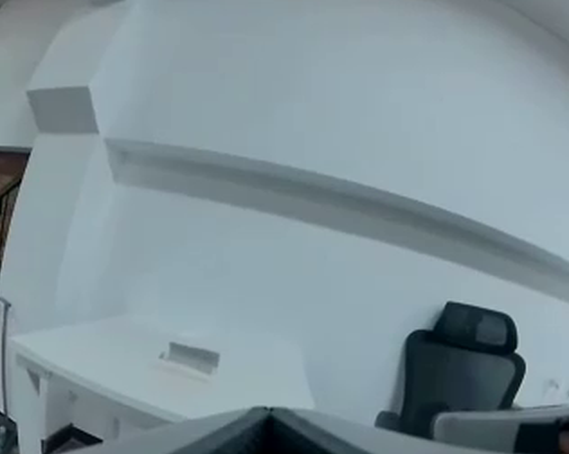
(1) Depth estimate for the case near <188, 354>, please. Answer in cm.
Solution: ~71.1 cm
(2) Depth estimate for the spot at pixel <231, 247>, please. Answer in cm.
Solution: ~109.7 cm
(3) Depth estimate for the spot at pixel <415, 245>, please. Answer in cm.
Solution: ~111.2 cm
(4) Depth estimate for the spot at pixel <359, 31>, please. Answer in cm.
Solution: ~113.9 cm
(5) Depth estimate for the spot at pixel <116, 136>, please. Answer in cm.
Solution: ~102.7 cm
